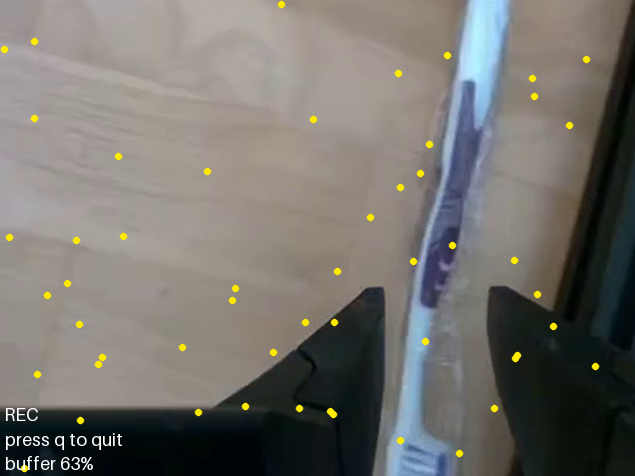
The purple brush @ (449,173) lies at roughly 5 in from the camera.
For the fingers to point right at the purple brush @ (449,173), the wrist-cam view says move up.
